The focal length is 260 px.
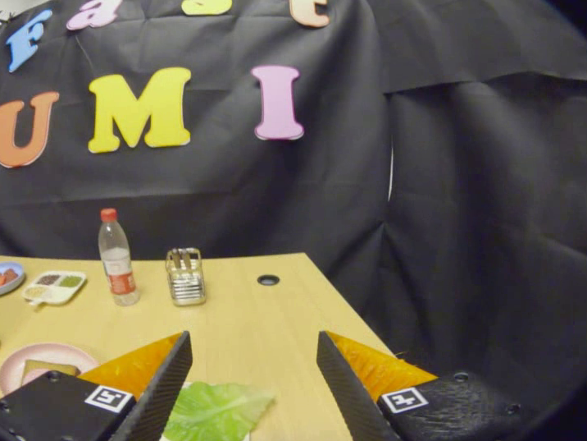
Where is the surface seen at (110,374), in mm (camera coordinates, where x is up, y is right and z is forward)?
(-76, -75, 71)

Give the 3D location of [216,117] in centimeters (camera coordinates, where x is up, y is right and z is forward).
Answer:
(38.3, -24.0, 76.6)

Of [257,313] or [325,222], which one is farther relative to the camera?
[325,222]

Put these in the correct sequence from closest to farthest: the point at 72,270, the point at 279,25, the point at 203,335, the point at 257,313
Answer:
the point at 203,335, the point at 257,313, the point at 72,270, the point at 279,25

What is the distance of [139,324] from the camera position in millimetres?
400

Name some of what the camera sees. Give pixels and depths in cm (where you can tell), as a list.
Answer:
- wooden table (258,328): 43.3 cm
- pink plate (49,357)
- red cap (110,215): 41.3 cm
- divided white dish (54,287): 42.2 cm
- metal rack (184,277): 47.9 cm
- green leaf (216,413): 22.4 cm

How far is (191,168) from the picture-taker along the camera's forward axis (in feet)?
2.575

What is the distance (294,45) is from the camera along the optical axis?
0.746 meters

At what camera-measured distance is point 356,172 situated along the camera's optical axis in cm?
90.3

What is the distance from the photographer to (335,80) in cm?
81.6

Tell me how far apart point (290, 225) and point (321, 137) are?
0.369 m

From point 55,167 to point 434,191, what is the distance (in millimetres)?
1243

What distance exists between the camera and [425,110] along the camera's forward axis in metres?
0.681

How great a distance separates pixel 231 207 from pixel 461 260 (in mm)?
742

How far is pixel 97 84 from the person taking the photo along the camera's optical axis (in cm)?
58.8

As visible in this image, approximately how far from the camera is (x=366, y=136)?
867 mm

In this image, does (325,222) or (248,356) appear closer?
(248,356)

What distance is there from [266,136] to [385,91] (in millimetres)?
489
